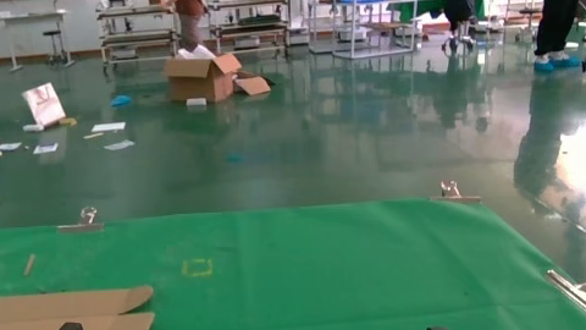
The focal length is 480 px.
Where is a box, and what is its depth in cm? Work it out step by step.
Location: (193, 80)
Endpoints: (169, 82), (232, 76)
Span in pixels = √((232 - 169)² + (82 - 76)²) = 63 px
Real span ≈ 59.2 cm
Distance from the camera = focal length × real span / span in pixels = 480 × 59.2 / 63 = 451.0 cm
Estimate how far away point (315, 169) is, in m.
3.04
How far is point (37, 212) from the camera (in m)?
2.64
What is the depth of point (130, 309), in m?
0.56
